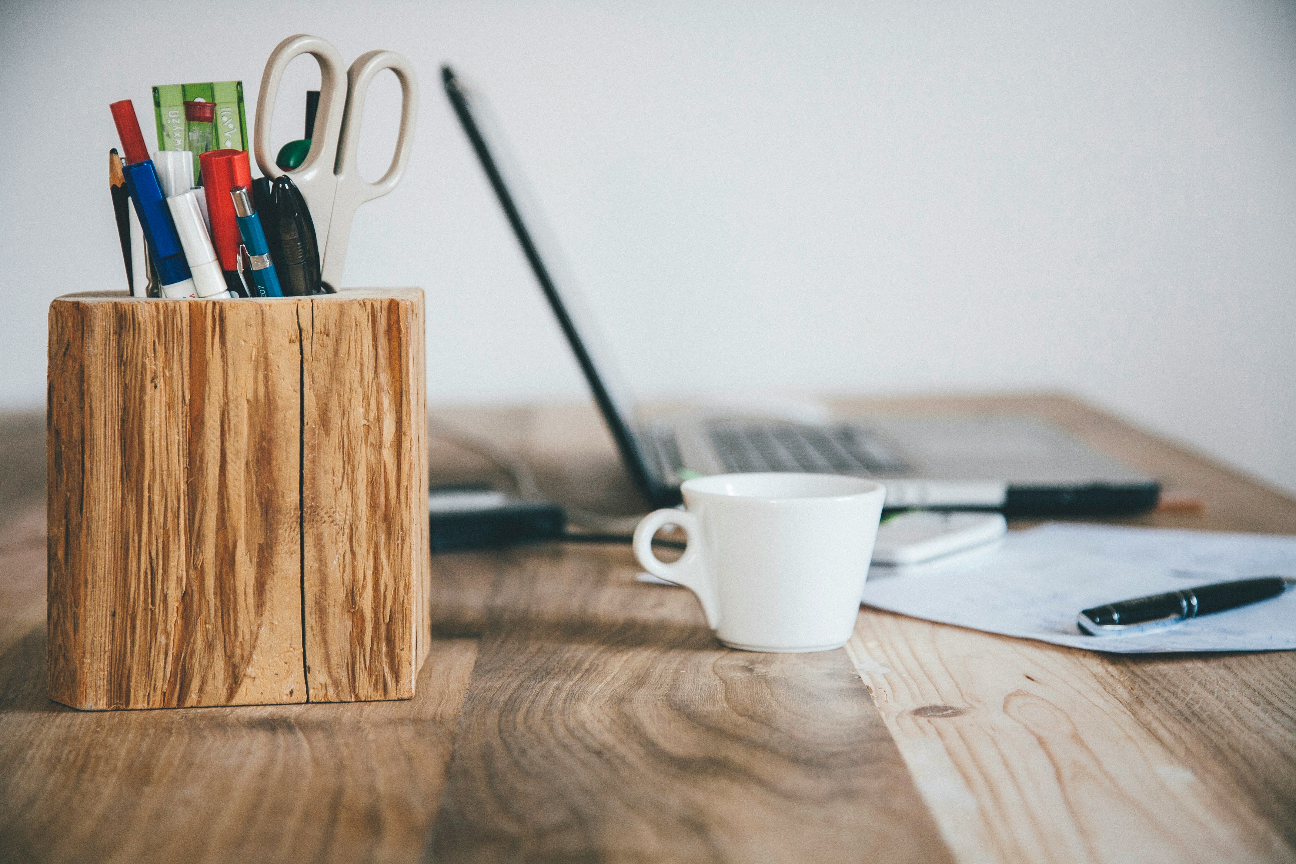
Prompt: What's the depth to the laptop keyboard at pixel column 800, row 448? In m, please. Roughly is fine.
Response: 0.67 metres.

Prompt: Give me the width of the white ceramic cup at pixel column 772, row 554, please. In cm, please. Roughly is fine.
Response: 7 centimetres.

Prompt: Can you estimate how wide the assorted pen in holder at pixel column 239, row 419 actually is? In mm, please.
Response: 103 millimetres.

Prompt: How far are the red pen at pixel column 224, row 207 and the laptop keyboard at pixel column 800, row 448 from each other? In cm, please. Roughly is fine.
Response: 38 centimetres.

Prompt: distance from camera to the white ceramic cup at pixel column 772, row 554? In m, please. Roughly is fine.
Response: 0.38 metres.

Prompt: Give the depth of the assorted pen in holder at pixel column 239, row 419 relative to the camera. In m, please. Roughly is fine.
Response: 0.36 metres.

